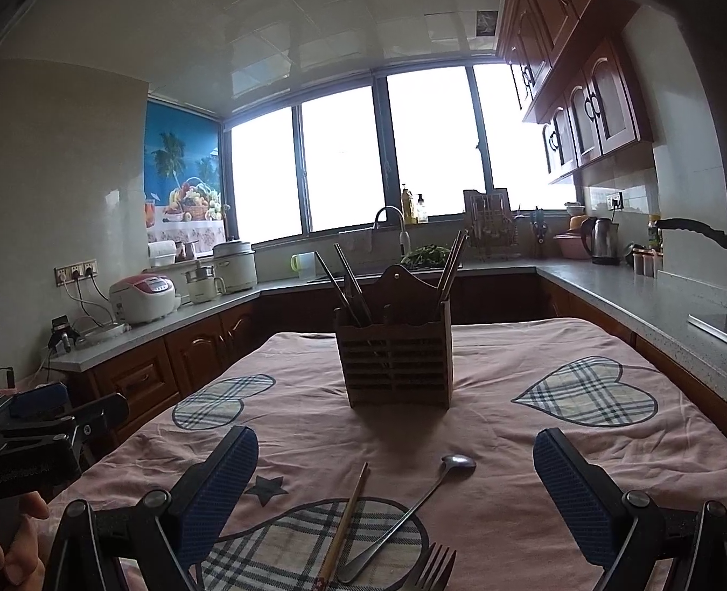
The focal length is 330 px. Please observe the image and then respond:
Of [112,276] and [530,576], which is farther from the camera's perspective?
[112,276]

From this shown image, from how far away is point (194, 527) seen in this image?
0.061 meters

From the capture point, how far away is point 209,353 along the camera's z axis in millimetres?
1349

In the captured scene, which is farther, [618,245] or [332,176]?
[332,176]

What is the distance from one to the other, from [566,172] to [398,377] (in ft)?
5.145

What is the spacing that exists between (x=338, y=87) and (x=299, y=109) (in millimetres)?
349

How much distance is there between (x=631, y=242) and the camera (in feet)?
3.835

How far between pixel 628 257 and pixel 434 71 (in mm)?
1825

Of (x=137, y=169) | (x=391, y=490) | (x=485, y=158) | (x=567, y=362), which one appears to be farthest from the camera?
(x=485, y=158)

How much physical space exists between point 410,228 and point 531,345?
155.2 cm

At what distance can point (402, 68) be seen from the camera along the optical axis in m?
1.988

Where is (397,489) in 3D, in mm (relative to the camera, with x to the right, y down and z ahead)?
(27, 173, 259)

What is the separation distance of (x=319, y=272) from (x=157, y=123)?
1.600m

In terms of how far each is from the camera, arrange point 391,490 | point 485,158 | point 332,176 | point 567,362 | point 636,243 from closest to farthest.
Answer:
point 391,490, point 567,362, point 636,243, point 485,158, point 332,176

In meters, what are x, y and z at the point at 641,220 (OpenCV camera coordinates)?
(1.232, -0.389, 1.080)

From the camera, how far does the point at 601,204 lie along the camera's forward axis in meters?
1.533

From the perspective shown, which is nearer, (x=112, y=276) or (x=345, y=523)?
(x=345, y=523)

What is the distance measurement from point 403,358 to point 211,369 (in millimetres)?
1208

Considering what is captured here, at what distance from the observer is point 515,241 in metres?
1.687

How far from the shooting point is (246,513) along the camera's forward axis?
0.796 ft

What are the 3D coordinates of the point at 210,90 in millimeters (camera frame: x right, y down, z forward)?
(-1135, -1517, 1895)

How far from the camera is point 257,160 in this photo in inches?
96.97

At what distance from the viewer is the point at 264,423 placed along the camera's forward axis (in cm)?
41.3
